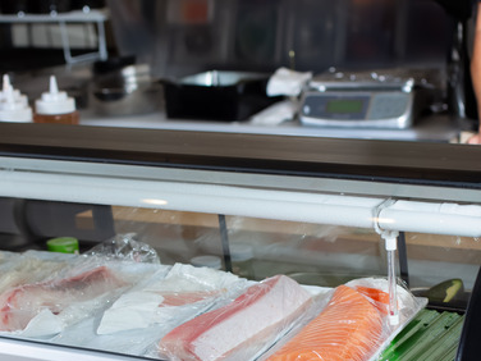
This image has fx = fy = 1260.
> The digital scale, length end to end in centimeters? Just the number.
32
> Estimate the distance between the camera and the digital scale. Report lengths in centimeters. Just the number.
314
